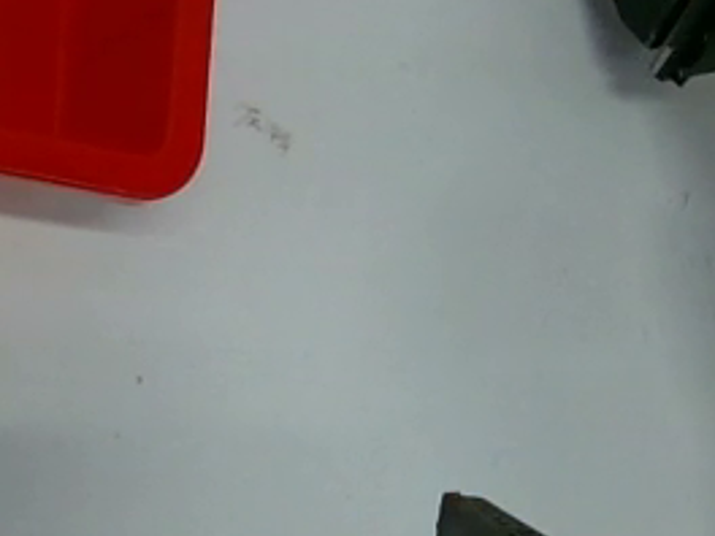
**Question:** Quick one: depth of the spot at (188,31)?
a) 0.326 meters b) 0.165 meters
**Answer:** a)

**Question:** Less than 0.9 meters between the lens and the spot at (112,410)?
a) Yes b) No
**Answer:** a)

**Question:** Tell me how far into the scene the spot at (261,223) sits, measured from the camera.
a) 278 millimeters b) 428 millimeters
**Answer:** b)

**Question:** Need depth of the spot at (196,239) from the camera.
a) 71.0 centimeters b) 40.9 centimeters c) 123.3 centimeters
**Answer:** b)

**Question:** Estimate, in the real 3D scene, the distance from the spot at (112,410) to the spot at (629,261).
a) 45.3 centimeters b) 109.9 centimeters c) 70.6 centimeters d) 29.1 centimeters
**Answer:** d)

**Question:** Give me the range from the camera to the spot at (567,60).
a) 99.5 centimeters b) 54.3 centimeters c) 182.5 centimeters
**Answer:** b)

